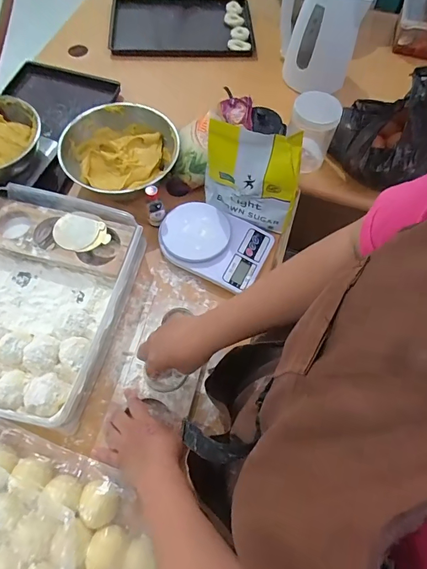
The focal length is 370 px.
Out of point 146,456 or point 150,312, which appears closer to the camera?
point 146,456

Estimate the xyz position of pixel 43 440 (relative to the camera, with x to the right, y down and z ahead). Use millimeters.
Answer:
(-242, 223, 532)

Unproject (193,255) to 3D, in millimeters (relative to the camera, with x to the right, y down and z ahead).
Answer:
(-35, -52, 660)

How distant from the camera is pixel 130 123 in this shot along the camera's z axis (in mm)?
759

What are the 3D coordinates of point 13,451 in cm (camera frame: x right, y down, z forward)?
(-27.6, 23.0, 51.5)

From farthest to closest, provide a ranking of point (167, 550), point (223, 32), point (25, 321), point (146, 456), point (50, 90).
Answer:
1. point (223, 32)
2. point (50, 90)
3. point (25, 321)
4. point (146, 456)
5. point (167, 550)

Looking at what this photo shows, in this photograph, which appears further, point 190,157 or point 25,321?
point 190,157

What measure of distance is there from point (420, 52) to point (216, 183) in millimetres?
768

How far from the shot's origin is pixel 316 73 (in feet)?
3.792

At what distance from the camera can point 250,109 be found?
670 millimetres

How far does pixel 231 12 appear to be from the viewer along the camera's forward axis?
3.398 feet

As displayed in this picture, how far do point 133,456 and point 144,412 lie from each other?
0.207ft

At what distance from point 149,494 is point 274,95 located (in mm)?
922

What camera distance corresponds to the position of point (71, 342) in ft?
1.888

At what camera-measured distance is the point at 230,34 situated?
0.995 metres

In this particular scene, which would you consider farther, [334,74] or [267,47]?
[334,74]

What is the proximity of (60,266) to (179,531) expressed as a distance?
1.555ft

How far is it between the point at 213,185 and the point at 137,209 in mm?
154

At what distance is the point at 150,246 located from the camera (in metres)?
0.702

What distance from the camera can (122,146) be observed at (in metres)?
0.743

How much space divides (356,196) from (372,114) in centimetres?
15.5

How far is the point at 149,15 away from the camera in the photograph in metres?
1.064

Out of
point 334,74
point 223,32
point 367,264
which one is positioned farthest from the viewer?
point 334,74
